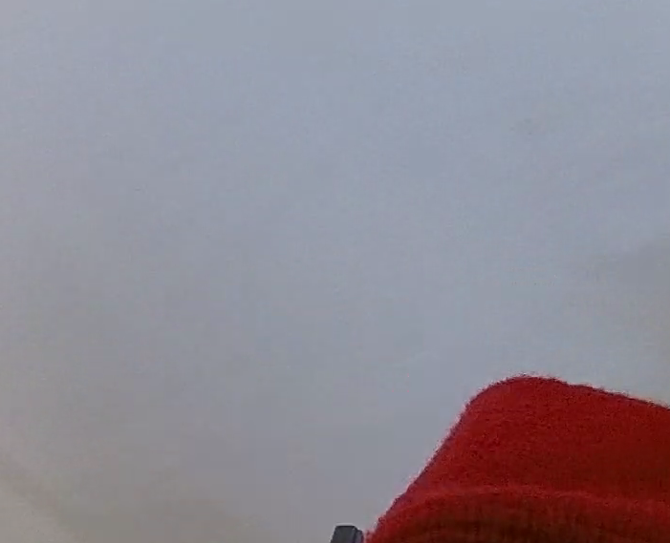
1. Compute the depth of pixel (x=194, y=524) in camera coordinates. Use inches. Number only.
22.7
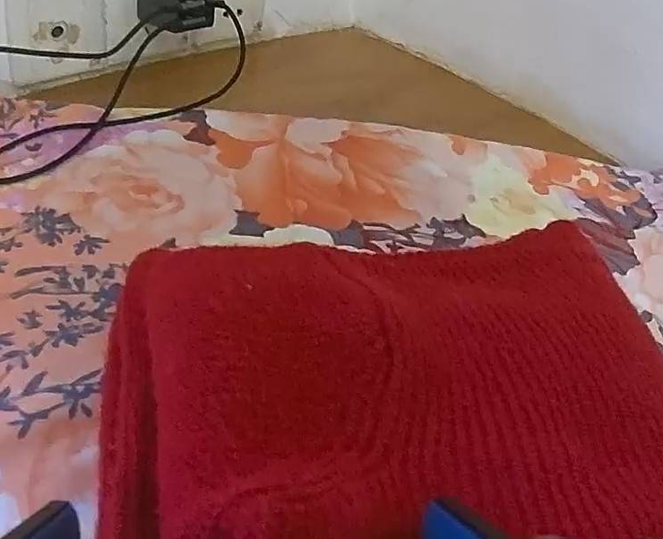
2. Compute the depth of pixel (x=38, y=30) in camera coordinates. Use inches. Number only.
19.8
